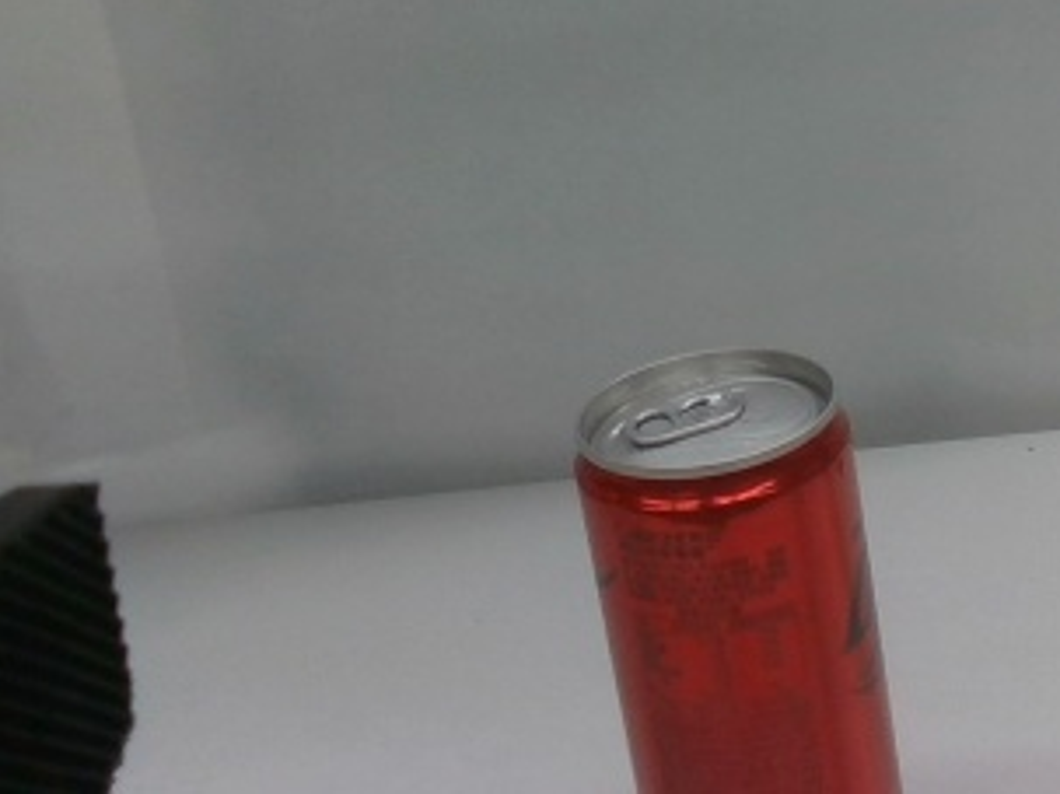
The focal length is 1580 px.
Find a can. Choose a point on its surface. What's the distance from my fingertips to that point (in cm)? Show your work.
Where the fingertips would meet: at (794, 598), depth ≈ 11.9 cm
Can: at (736, 578), depth ≈ 29.1 cm
Forward = object depth - fingertip depth = 29.1 - 11.9 = 17.2 cm
Right of the fingertips ≈ 0.0 cm
Down from the fingertips ≈ 4.3 cm
Straight-line distance = √(forward² + right² + down²) = √(17.2² + 0.0² + 4.3²) = 17.7 cm
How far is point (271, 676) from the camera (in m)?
0.526
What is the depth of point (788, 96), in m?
0.583
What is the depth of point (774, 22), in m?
0.574
